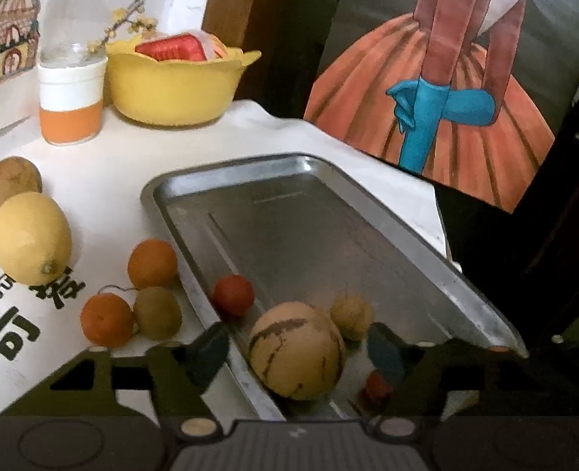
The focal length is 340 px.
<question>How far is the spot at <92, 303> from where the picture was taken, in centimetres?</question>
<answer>approximately 15.3 centimetres</answer>
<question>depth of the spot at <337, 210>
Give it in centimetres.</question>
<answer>approximately 32.1 centimetres</answer>
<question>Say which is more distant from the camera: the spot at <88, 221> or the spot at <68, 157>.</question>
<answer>the spot at <68, 157></answer>
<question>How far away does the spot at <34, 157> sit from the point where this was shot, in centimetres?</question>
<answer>approximately 28.0 centimetres</answer>
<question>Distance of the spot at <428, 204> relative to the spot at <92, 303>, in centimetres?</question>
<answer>approximately 40.0 centimetres</answer>
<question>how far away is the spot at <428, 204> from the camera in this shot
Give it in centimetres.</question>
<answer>approximately 42.1 centimetres</answer>
